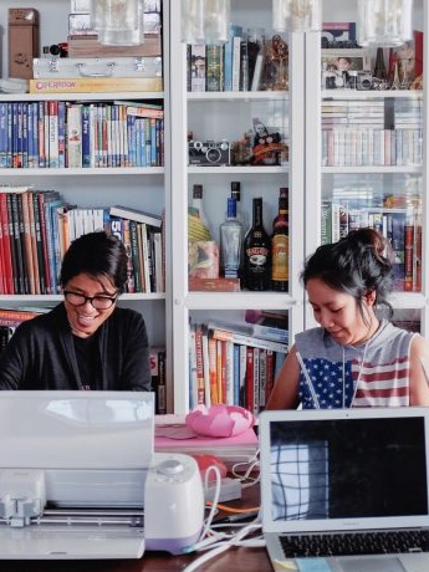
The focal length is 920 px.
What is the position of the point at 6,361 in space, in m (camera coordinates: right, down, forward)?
(-0.59, 0.21, 2.63)

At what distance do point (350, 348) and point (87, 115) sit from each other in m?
1.38

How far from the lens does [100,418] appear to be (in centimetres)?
176

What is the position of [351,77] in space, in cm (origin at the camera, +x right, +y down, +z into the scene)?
(48, -73, 322)

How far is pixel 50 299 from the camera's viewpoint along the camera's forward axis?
3.33 meters

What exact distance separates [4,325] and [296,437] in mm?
1868

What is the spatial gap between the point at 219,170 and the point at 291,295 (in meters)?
0.51

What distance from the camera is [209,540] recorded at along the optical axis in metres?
1.71

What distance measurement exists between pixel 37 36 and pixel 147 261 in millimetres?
940

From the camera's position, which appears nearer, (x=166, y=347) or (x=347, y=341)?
(x=347, y=341)

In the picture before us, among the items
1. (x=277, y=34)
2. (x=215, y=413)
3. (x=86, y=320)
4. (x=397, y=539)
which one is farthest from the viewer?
(x=277, y=34)

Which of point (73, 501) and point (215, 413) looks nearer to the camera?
point (73, 501)

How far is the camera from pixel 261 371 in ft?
11.0

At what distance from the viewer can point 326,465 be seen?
175 cm

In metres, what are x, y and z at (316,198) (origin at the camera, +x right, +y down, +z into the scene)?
(0.35, -0.30, 3.19)

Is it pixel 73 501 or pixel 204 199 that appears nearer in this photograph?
pixel 73 501

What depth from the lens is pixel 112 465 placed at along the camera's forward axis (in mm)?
1759

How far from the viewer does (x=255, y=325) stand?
3.35 m

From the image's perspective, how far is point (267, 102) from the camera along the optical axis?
3.25 m

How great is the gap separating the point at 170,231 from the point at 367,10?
1646 mm

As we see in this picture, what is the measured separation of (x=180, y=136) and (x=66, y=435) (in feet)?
5.32

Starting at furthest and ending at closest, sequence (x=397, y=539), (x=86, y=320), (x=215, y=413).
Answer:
1. (x=86, y=320)
2. (x=215, y=413)
3. (x=397, y=539)

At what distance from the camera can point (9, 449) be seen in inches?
69.7
